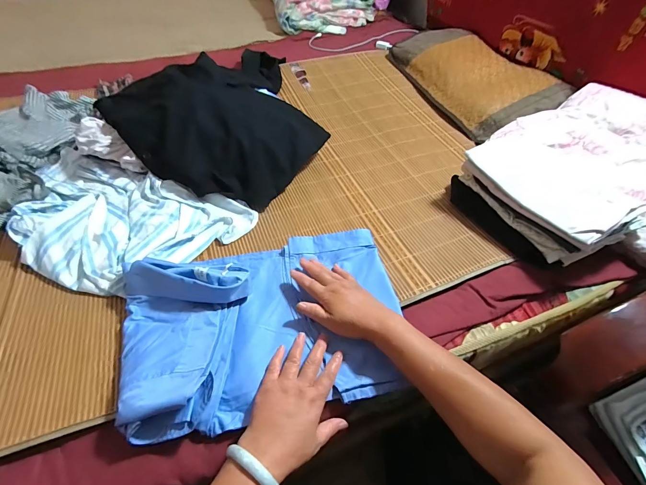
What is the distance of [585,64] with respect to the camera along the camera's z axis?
0.849 m

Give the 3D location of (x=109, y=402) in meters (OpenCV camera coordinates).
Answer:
(-0.278, 0.208, 0.404)

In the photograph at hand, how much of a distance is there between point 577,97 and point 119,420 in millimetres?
1149

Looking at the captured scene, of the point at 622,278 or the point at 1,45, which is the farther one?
the point at 1,45

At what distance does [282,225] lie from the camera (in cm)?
63.7

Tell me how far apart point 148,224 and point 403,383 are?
1.664 feet

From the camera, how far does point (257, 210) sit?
0.654 m

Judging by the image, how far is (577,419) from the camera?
1.728 ft

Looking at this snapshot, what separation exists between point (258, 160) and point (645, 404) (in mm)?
793

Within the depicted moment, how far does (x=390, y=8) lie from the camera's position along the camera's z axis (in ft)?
4.749

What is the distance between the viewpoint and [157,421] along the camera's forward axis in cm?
38.0

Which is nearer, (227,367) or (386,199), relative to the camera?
(227,367)

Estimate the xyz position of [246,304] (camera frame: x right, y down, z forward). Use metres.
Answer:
(-0.124, 0.101, 0.503)

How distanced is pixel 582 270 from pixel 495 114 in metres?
0.484

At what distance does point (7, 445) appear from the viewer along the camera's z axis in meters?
0.363

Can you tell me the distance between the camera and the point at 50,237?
53.2cm

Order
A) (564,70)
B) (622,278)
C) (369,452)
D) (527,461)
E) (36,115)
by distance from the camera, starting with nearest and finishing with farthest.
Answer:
(527,461) → (622,278) → (369,452) → (36,115) → (564,70)

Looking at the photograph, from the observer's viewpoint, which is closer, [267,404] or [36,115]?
[267,404]

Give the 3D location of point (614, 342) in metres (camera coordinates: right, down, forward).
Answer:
(0.376, 0.130, 0.400)

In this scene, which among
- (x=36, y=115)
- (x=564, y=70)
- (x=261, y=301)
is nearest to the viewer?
(x=261, y=301)

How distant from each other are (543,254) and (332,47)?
43.95 inches

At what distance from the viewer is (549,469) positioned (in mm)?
296

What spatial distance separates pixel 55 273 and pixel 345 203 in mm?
541
